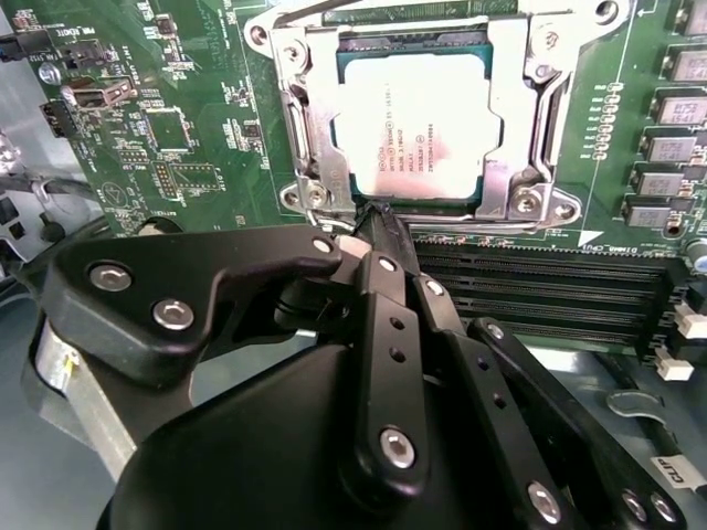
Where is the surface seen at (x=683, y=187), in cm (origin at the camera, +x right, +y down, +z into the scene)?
(9.7, -2.2, 12.6)

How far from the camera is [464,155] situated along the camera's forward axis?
0.131 metres

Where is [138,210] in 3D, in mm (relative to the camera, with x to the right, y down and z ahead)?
(-94, -23, 192)

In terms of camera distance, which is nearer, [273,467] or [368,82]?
[273,467]

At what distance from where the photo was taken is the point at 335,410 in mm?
75

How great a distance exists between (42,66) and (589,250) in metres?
0.205

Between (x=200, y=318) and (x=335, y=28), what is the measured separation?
0.296 feet

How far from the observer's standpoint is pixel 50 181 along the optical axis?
0.217 metres

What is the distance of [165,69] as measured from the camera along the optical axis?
14.8 cm

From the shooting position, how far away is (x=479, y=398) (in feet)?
0.276

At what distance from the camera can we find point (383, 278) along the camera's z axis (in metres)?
0.112

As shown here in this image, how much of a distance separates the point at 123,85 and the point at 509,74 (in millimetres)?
128

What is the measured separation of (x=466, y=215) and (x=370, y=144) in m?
0.040

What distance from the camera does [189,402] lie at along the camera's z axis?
0.238ft

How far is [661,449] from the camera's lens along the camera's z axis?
142mm

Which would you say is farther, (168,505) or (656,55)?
(656,55)

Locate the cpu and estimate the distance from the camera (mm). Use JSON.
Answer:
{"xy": [411, 125], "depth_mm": 129}

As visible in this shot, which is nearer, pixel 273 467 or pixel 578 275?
pixel 273 467
